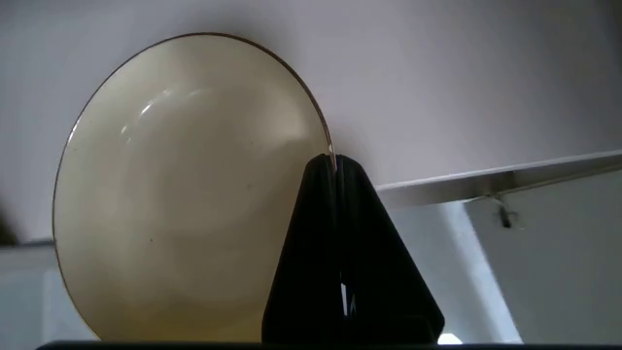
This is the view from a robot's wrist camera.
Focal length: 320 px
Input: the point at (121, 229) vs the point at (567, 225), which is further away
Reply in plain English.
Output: When the point at (121, 229) and the point at (567, 225) are compared by camera distance, the farther is the point at (567, 225).
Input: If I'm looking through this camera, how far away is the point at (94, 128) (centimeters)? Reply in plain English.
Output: By my estimate, the point at (94, 128) is 18.5 cm from the camera.
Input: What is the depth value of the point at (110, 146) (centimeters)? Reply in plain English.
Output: The point at (110, 146) sits 19.0 cm from the camera.
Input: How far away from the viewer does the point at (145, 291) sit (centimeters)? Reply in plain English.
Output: The estimated depth of the point at (145, 291) from the camera is 17.6 cm.
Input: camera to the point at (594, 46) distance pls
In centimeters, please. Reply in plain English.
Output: In this image, the depth of the point at (594, 46) is roughly 18.3 cm.
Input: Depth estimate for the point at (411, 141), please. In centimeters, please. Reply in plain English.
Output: Relative to the camera, the point at (411, 141) sits at a depth of 18.6 cm.
